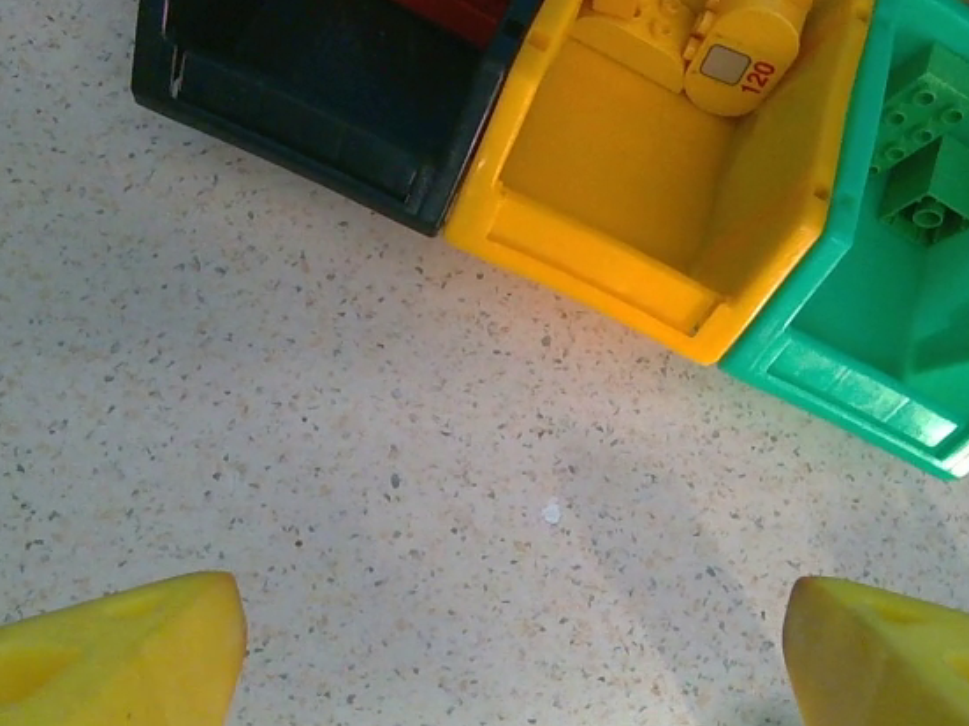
Would turning the camera right reduce the error in centring the yellow bin at (665, 213)? Return JSON.
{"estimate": "yes"}
For a grab at the centre of this view, which way should the robot correct to get the small green brick at (938, 190), left or right? Return JSON.
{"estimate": "right"}
